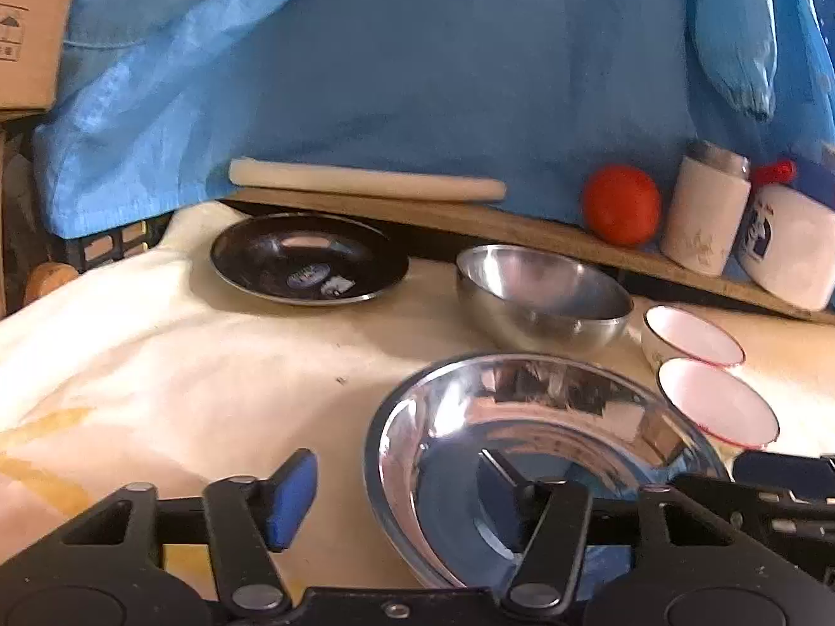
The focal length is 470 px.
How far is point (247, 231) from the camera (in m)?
0.390
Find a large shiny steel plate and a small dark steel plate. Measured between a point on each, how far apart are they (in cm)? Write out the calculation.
Large shiny steel plate: pixel (551, 416), depth ≈ 22.0 cm
Small dark steel plate: pixel (309, 257), depth ≈ 40.8 cm
Difference across the image ≈ 18.9 cm
Depth difference = 40.8 - 22.0 = 18.8 cm
Total distance = √(difference across the image² + depth difference²) = √(18.9² + 18.8²) = 26.7 cm
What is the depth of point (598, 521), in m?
0.088
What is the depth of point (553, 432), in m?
0.215
